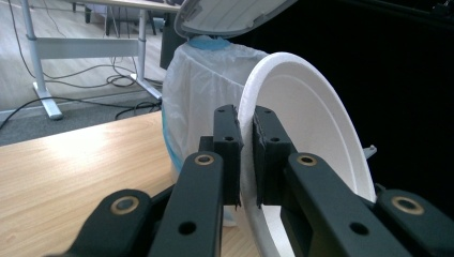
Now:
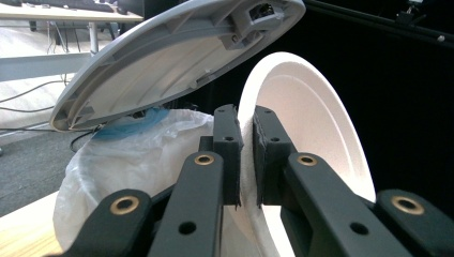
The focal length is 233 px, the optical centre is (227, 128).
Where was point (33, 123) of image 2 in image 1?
[86, 97]
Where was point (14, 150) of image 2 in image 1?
[71, 116]
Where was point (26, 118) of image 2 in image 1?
[80, 92]
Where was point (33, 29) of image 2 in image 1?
[87, 21]
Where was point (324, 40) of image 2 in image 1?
[358, 31]
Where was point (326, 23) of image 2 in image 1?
[360, 15]
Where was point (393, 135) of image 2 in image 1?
[420, 124]
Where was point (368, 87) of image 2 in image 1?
[398, 76]
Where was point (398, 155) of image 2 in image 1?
[424, 144]
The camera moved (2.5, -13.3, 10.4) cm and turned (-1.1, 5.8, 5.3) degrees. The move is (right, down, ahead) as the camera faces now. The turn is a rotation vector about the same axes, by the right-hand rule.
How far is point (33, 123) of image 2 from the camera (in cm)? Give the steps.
Same point in image 1: (86, 97)
Lens distortion: small
Without the rotation = (86, 97) rotated by (1.1, -5.8, -5.3) degrees = (48, 105)
Disparity in y = 105 - 123 = -18 px
Pixels from centre = 105 - 128 = -23 px
Depth = (focal length * move down - pixels from centre * move ahead) / disparity = (233 * (-13.3) - (-23) * 10.4) / (-18) = (-3098.9 - (-239.2)) / (-18) = -2859.7 / (-18) = 158.9 cm
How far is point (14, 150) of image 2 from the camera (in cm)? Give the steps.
Same point in image 1: (71, 116)
Lens distortion: small
Without the rotation = (71, 116) rotated by (1.1, -5.8, -5.3) degrees = (33, 127)
Disparity in y = 127 - 150 = -23 px
Pixels from centre = 127 - 128 = -1 px
Depth = (focal length * move down - pixels from centre * move ahead) / disparity = (233 * (-13.3) - (-1) * 10.4) / (-23) = (-3098.9 - (-10.4)) / (-23) = -3088.5 / (-23) = 134.3 cm
